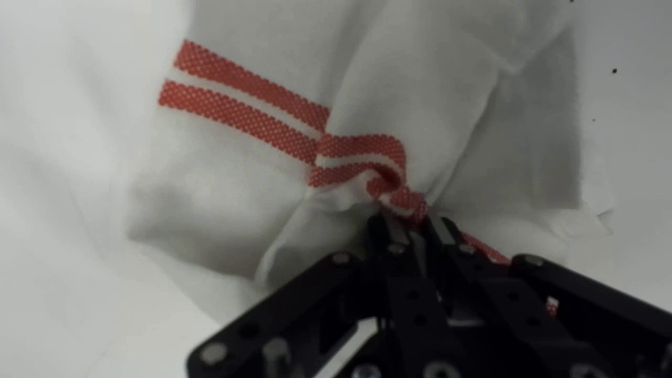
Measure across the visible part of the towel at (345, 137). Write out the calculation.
Physical size ≈ 17.6 cm
Edge pixels: (130, 173), (576, 99)
Size in pixels = sqrt((576 - 130)^2 + (173 - 99)^2) = 452 px
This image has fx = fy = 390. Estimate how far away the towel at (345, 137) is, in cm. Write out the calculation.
Depth = focal length * physical size / size in pixels = 390 * 17.6 / 452 = 15.2 cm
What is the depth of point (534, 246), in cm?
17.2
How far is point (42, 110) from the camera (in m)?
0.13
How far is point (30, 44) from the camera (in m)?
0.12
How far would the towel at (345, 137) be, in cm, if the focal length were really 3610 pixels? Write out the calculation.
Depth = focal length * physical size / size in pixels = 3610 * 17.6 / 452 = 140.6 cm
